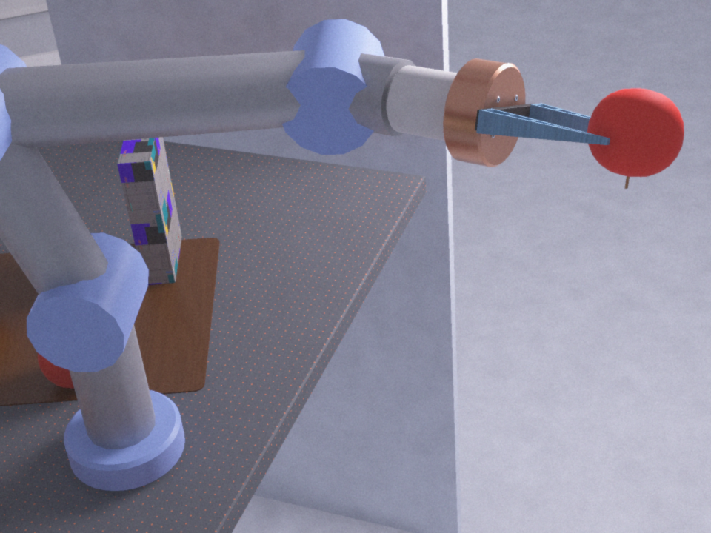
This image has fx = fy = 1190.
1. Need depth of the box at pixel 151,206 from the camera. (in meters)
Around 1.32 m.
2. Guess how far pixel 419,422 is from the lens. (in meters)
Around 1.90 m.
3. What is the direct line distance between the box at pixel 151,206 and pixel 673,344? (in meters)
Around 1.42 m.
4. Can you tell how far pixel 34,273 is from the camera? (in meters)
Around 1.00 m.
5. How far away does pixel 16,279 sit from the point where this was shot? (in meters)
Around 1.41 m.
